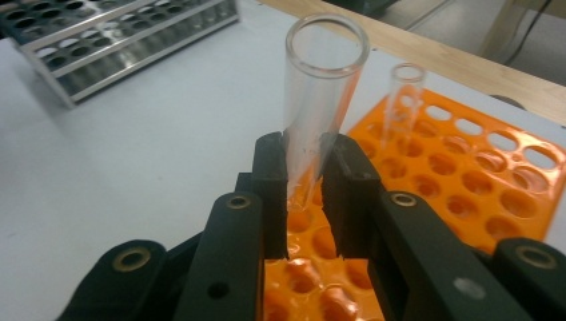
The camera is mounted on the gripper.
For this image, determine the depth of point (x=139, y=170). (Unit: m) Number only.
0.252
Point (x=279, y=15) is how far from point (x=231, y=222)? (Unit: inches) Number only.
16.4
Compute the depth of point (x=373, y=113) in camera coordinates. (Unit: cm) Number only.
21.8
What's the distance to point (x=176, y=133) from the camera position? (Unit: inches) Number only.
11.0
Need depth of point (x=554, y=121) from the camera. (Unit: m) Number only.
0.297
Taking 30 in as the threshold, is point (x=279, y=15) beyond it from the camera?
No.
